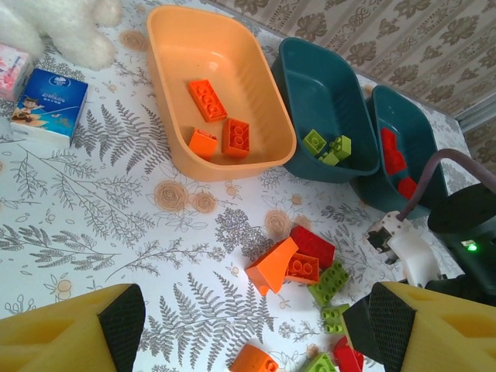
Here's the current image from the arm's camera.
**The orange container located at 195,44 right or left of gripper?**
Left

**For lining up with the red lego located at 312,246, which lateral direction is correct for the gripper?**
Right

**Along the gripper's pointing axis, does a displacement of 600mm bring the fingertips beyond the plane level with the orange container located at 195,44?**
Yes

